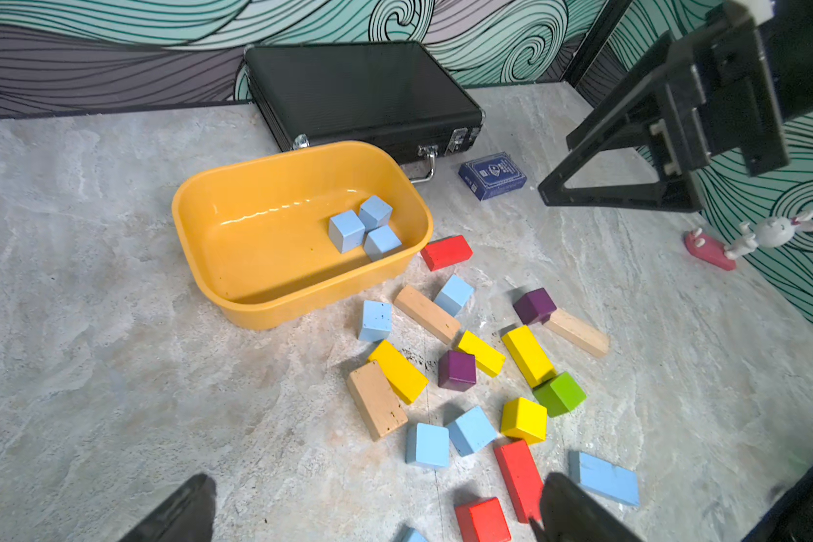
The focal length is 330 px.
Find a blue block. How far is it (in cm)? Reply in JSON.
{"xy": [602, 478], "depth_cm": 31.4}
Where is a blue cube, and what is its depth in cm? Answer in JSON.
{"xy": [427, 441], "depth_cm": 28.4}
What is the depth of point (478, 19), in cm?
59.3
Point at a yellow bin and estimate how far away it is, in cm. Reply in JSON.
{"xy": [251, 212], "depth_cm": 38.6}
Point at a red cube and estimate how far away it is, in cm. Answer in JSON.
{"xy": [485, 532], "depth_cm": 26.0}
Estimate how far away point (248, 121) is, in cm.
47.6
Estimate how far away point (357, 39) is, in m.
0.53
